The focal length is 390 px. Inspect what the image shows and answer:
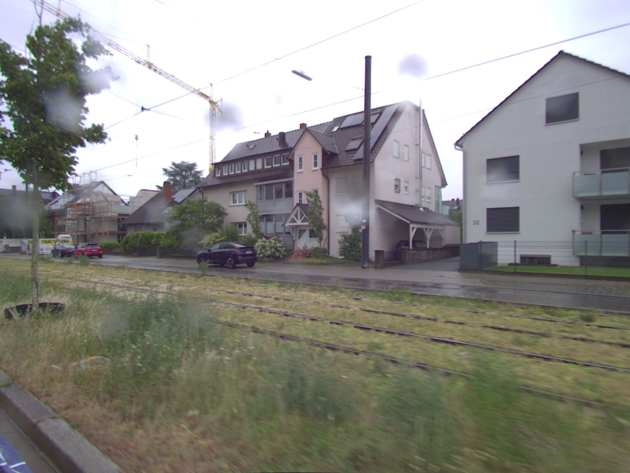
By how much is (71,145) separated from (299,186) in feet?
78.5

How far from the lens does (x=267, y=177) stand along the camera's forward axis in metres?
33.2

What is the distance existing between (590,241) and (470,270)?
6.35 meters

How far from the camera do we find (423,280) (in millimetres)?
16190

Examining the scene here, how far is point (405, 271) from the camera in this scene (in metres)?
20.1

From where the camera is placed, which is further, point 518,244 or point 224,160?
point 224,160

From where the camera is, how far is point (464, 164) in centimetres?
2404

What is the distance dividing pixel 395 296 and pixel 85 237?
59583 mm

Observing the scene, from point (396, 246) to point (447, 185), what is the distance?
1133 centimetres

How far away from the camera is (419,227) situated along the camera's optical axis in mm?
26727

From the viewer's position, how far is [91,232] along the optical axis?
56.1 metres

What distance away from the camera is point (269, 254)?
1065 inches

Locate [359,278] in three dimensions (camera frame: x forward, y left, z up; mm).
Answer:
(17576, -1970, -1793)

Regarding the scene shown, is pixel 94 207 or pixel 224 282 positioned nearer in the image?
pixel 224 282

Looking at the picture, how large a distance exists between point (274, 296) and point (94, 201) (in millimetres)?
54166

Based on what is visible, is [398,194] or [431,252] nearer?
[431,252]

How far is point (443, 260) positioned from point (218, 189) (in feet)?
70.7

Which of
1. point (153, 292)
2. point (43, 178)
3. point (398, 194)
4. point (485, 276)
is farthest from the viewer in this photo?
point (398, 194)

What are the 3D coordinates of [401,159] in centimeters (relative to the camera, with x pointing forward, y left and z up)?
(3056, -662, 579)

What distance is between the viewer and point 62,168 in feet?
22.4

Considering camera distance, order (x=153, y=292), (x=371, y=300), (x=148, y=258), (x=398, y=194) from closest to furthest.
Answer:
1. (x=371, y=300)
2. (x=153, y=292)
3. (x=398, y=194)
4. (x=148, y=258)

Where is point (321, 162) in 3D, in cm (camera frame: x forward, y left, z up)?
(2935, -49, 538)

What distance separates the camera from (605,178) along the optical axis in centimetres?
1940
